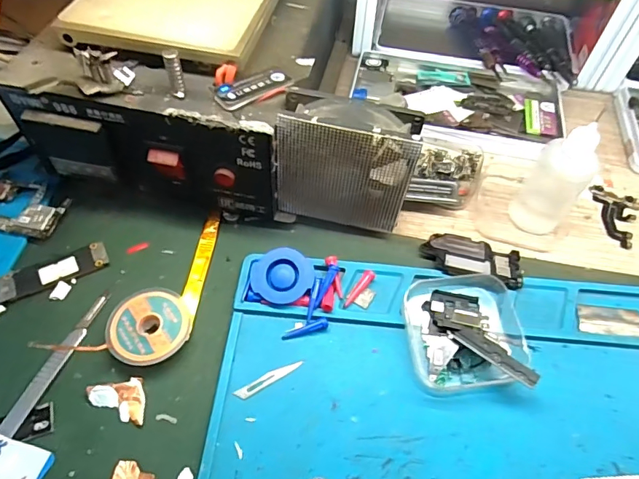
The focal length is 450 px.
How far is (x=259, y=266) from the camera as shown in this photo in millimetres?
275

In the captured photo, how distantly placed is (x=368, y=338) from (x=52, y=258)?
20.4 cm

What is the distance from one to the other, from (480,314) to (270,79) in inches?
7.17

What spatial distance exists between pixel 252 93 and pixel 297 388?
0.541 ft

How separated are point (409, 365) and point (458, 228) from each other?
0.114m

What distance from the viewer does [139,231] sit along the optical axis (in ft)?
1.003

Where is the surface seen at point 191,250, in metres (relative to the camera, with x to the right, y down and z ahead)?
(-0.085, 0.008, 0.301)

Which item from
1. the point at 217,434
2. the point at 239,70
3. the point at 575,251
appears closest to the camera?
the point at 217,434

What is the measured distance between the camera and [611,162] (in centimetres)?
36.0

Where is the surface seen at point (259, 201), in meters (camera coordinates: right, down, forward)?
(-0.039, -0.025, 0.293)

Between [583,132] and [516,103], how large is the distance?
5.54 inches

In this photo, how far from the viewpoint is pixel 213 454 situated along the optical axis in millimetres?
227

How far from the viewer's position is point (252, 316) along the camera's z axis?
0.270 m

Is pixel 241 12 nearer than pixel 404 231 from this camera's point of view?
Yes

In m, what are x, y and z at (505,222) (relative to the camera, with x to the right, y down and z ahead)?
(0.133, -0.012, 0.323)

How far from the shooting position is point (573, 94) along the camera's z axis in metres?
0.405

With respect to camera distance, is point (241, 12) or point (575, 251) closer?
point (241, 12)

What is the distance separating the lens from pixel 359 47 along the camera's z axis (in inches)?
16.17

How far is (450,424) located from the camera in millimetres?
240

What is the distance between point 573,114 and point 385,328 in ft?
0.936

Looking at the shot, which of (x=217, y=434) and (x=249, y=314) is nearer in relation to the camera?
(x=217, y=434)

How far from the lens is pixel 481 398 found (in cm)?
24.9

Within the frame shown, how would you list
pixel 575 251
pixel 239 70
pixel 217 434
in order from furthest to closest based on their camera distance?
1. pixel 575 251
2. pixel 239 70
3. pixel 217 434
